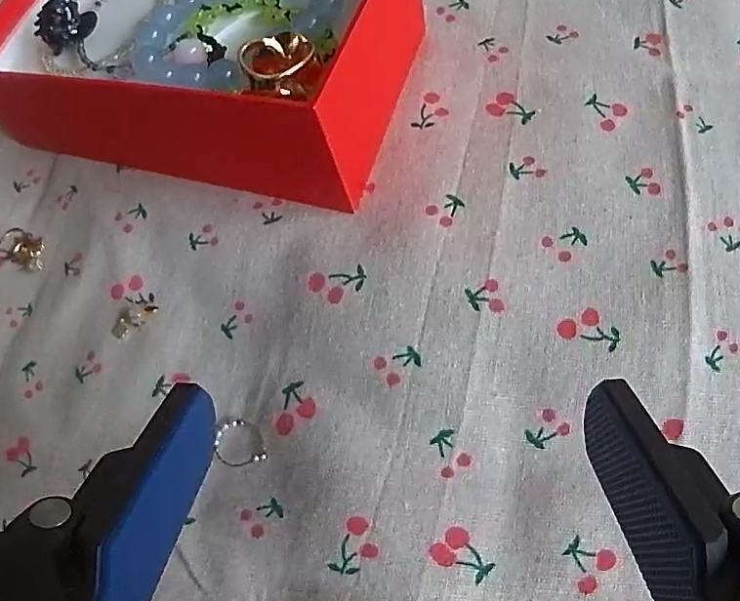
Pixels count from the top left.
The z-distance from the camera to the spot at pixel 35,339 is eight inches.
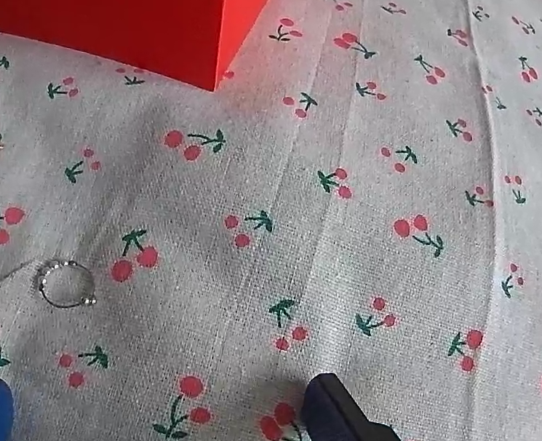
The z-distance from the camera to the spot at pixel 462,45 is eight inches.
